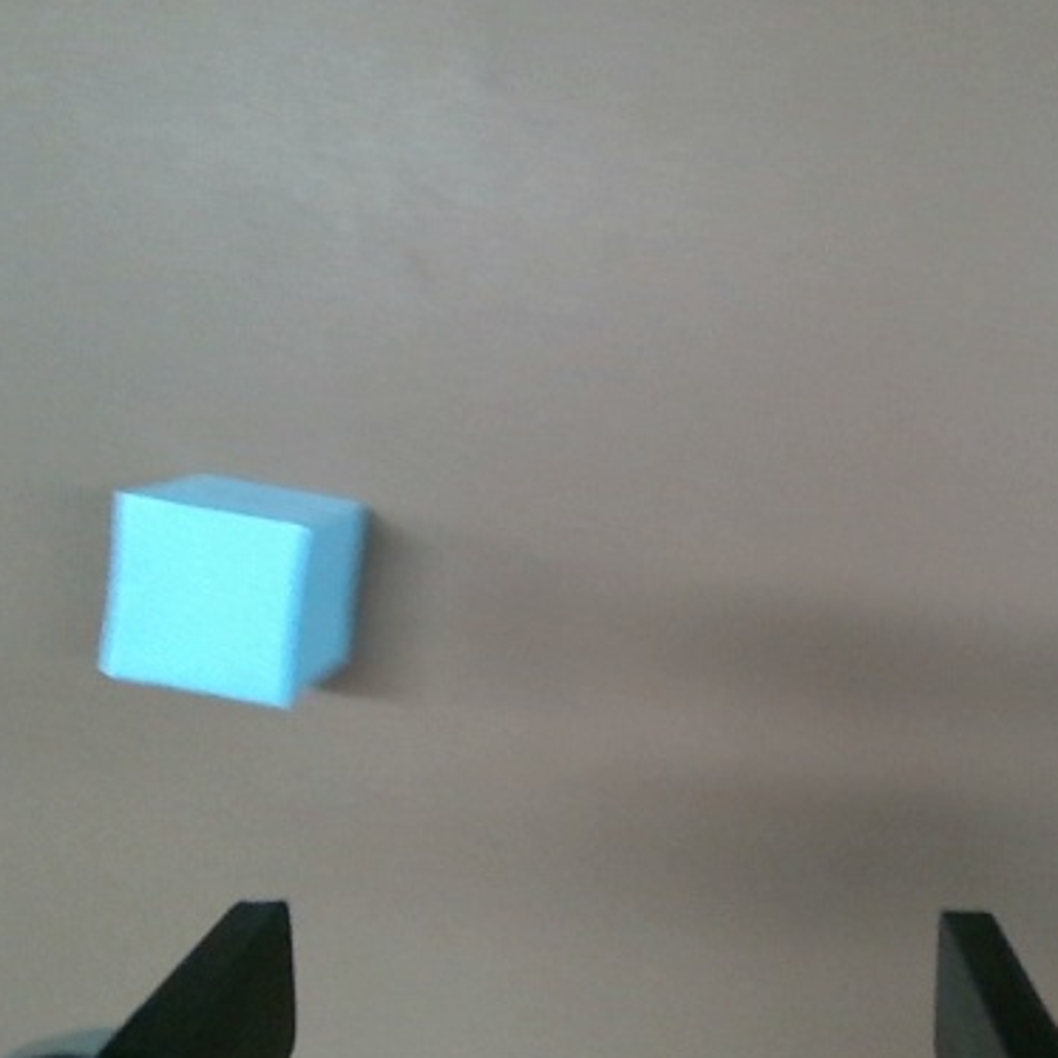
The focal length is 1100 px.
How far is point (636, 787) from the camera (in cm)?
41.9
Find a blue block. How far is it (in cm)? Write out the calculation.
Location: (231, 571)
Opposite edges: (111, 574), (353, 605)
Size in the image = sqrt((353 - 111)^2 + (605 - 574)^2) = 244 px
Physical size: about 8.2 cm
Distance = focal length * physical size / size in the image = 1100 * 8.2 / 244 = 37.0 cm
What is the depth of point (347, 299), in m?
0.39
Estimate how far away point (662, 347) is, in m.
0.40
